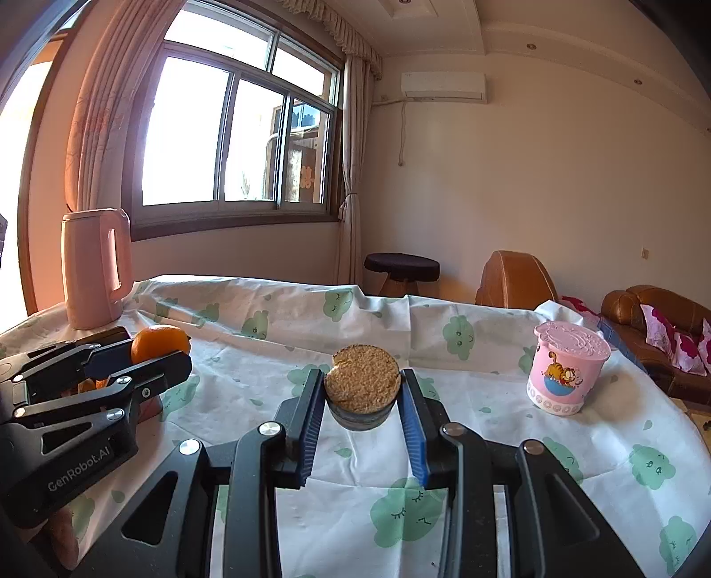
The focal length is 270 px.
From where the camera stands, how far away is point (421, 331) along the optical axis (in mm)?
354

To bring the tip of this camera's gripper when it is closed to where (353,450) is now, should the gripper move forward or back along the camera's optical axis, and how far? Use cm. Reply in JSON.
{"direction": "forward", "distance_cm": 7.3}

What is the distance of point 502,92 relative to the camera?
1.617 m

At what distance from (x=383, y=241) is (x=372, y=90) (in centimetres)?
157.9

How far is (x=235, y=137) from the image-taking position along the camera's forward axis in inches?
51.76

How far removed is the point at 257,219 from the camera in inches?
61.39

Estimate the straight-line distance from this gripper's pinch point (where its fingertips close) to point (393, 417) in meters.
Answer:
0.133

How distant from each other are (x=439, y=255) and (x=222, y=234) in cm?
178.1

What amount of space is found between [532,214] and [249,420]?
242.5cm

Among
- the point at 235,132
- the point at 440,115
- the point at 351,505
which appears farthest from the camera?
the point at 440,115

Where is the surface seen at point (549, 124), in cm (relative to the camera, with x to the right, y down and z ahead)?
(166.2, -158.1, 152.3)

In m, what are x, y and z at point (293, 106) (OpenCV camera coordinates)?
(-0.480, -1.478, 1.575)

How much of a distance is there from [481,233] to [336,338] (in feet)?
7.122

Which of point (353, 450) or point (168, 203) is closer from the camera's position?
point (353, 450)

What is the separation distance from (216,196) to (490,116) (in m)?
2.276

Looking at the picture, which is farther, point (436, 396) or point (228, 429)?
point (436, 396)

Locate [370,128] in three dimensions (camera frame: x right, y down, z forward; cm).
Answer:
(12.2, -176.1, 228.6)

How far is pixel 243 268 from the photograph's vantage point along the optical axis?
1.542 m

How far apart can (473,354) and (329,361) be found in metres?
0.188

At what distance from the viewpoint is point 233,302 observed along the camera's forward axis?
403 mm

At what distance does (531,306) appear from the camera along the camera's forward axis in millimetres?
990

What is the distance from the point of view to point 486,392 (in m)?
0.283

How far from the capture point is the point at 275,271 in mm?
1796

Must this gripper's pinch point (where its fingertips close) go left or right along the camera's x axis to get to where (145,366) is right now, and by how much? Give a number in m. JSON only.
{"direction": "left", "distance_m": 0.107}

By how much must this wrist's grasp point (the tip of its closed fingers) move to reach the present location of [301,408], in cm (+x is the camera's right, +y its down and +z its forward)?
(-2.1, 0.0, -3.9)

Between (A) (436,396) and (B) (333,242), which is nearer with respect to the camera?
(A) (436,396)

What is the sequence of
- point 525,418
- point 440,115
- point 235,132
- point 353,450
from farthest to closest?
point 440,115 → point 235,132 → point 525,418 → point 353,450
